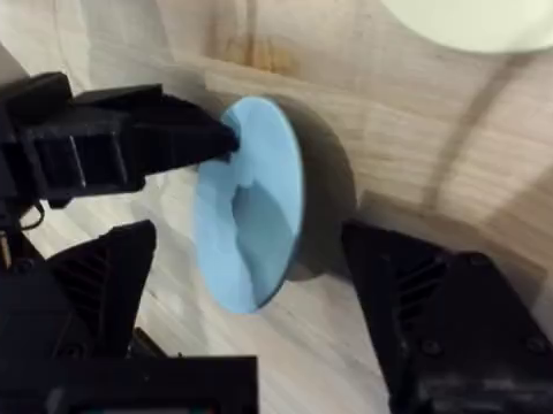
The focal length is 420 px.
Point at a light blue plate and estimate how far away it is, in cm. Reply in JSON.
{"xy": [248, 212], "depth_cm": 22.7}
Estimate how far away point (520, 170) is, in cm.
14.8
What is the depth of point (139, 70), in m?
0.314
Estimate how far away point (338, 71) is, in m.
0.191
